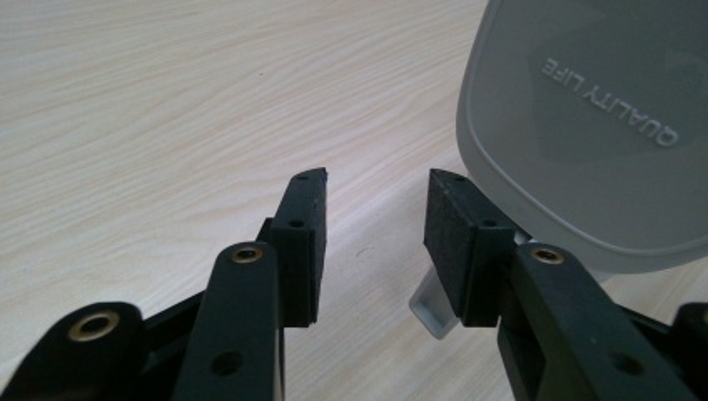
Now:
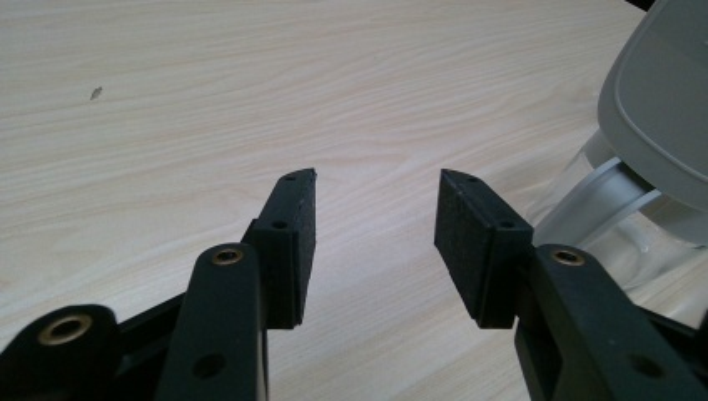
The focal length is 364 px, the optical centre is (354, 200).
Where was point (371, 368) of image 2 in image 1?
out of view
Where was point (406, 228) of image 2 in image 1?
hidden
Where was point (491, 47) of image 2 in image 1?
[394, 40]
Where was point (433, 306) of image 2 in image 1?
[331, 381]
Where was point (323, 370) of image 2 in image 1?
out of view
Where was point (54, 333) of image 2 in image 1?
on the gripper
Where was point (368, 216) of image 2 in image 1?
hidden
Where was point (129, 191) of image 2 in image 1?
out of view
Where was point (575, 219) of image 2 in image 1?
hidden
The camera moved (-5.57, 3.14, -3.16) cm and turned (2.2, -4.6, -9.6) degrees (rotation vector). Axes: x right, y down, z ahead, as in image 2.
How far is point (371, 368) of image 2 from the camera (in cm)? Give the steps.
Match in image 1: out of view, so can't triangulate
Depth ≈ 17.6 cm
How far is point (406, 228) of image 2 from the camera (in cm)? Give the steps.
Match in image 1: hidden, so can't triangulate
Depth ≈ 23.0 cm
